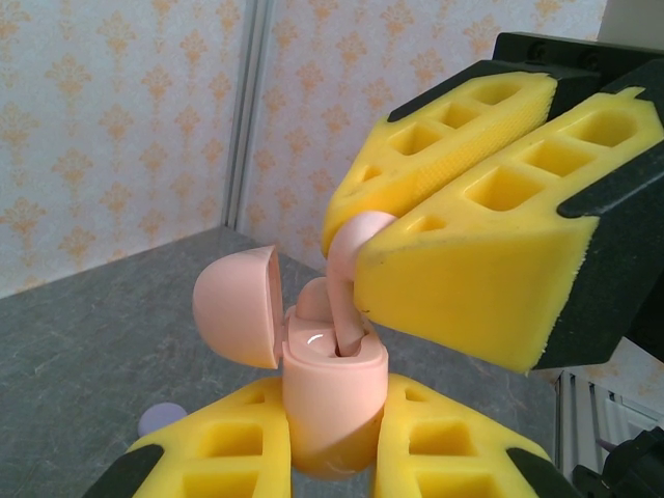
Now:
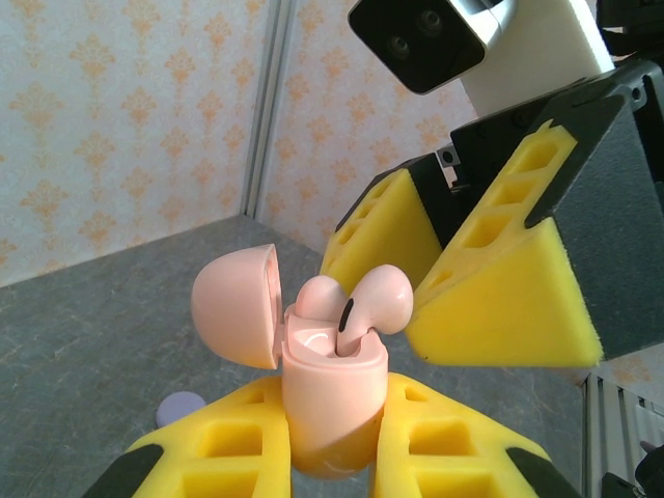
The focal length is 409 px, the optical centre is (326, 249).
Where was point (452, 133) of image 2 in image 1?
moved
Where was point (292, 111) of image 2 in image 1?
[269, 123]
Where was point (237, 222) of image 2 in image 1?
[217, 234]
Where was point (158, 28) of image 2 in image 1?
[133, 46]
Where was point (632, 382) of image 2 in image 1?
[602, 377]
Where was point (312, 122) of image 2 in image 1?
[289, 134]
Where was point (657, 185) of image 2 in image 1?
moved
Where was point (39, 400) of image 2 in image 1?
[19, 418]
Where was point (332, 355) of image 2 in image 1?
moved
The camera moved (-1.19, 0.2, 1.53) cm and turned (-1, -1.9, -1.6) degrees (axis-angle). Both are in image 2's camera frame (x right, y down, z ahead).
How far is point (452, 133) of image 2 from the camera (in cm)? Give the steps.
Match in image 1: it moved, so can't triangulate
Depth by eye ≈ 15.8 cm
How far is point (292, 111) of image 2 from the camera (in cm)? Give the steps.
Match in image 1: (269, 123)
Lens distortion: small
With the camera's turn undone = (269, 123) rotated by (1, 1.9, 1.6) degrees = (286, 114)
Parallax in x = 286 - 292 = -6 px, too small to triangulate
Depth by eye ≈ 81.4 cm
